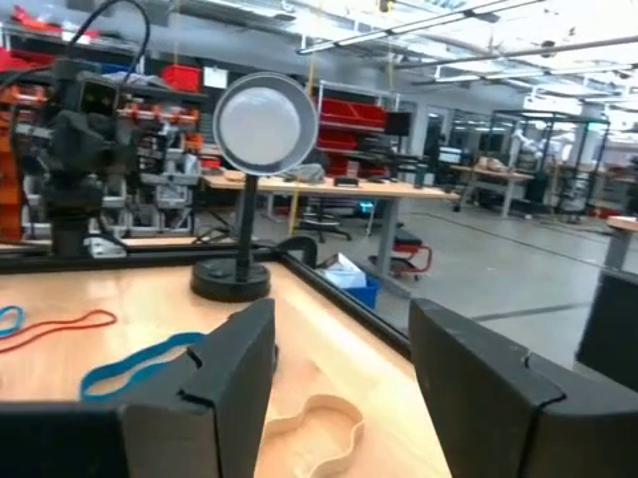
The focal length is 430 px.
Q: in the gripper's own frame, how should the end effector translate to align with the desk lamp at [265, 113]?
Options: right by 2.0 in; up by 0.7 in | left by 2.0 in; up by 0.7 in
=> left by 2.0 in; up by 0.7 in
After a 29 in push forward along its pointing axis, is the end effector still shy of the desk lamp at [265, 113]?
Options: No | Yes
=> No
